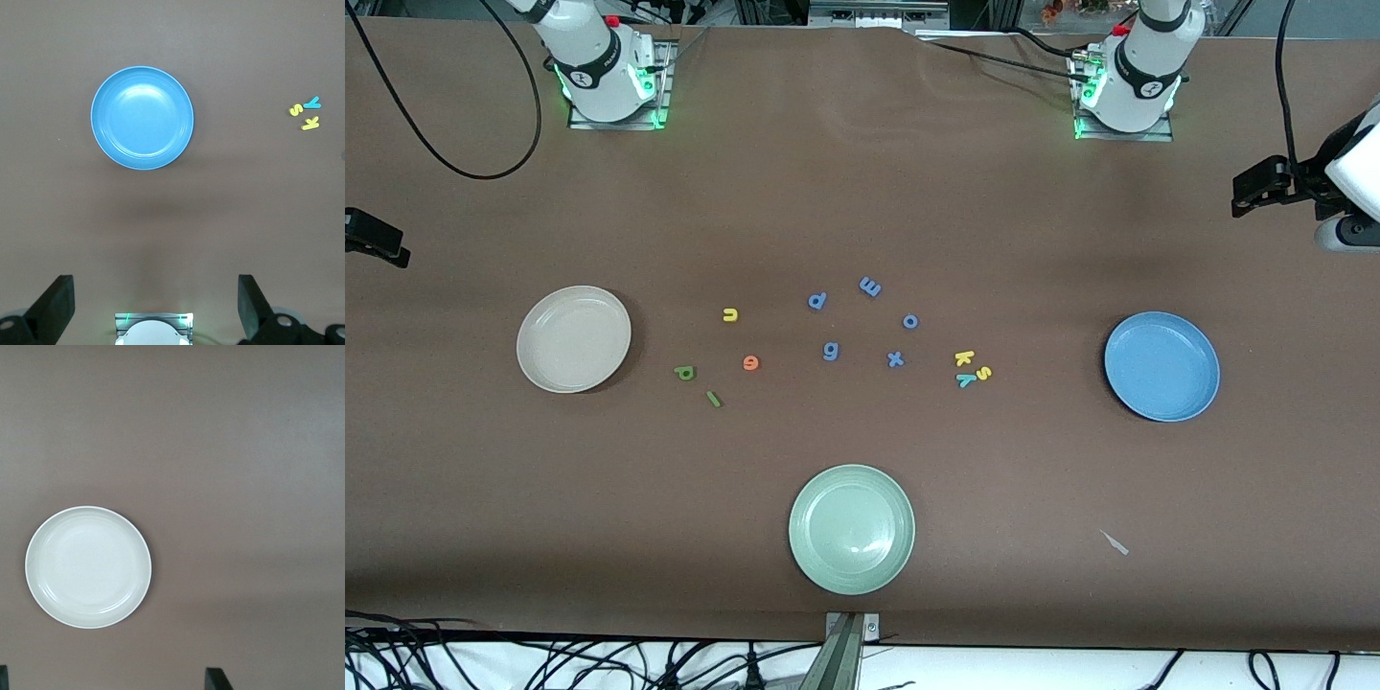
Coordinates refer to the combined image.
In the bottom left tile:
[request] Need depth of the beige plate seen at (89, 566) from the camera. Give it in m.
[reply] It's 0.545 metres away.
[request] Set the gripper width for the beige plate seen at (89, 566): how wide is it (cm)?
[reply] Roughly 20.0 centimetres.
